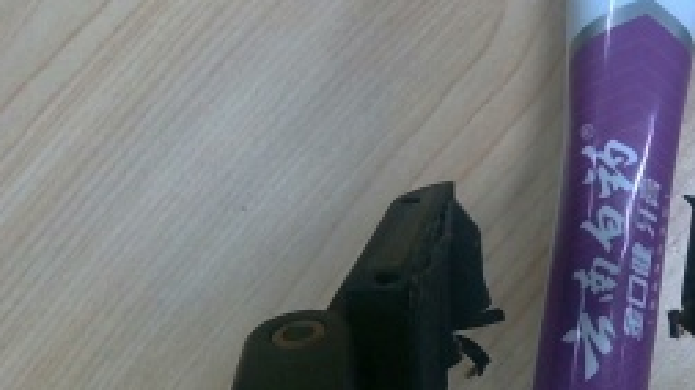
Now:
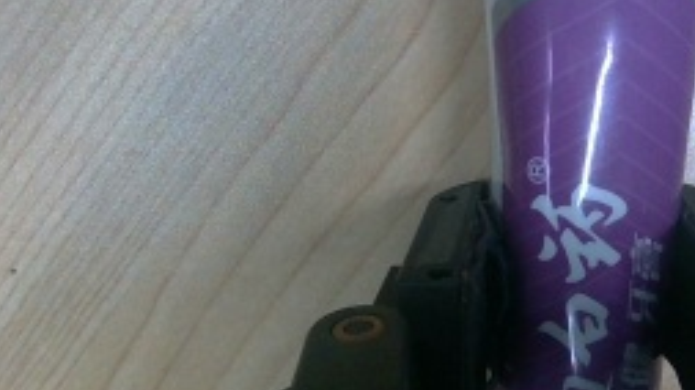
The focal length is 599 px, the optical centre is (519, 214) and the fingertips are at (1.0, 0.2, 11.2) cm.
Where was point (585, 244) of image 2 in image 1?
[611, 175]
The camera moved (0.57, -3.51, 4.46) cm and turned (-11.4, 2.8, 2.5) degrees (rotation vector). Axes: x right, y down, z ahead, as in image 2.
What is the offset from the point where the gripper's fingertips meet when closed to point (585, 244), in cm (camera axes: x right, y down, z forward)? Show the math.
Match in image 1: (611, 175)
Lens distortion: small
With the camera's turn undone = (611, 175) rotated by (11.4, -2.8, -2.5) degrees = (579, 49)
Shift in y = 49 − 244 = -195 px
Pixels from centre = 49 − 214 = -165 px
Depth = (focal length × move down − pixels from centre × move ahead) ÷ shift = (599 × (-3.51) − (-165) × 4.46) ÷ (-195) = (-2102.49 − (-735.9)) ÷ (-195) = -1366.59 ÷ (-195) = 7.0 cm
Right of the camera = (x − centre x) × depth ÷ focal length = (585 − 519) × 7.0 ÷ 599 = 0.8 cm
Down from the camera = (y − centre y) × depth ÷ focal length = (244 − 214) × 7.0 ÷ 599 = 0.4 cm
Offset = (right, down, depth) − fingertips = (0.8, 0.4, 7.0) − (1.0, 0.2, 11.2) = (-0.2, 0.2, -4.2) cm
Is that point where the fingertips would close? maybe
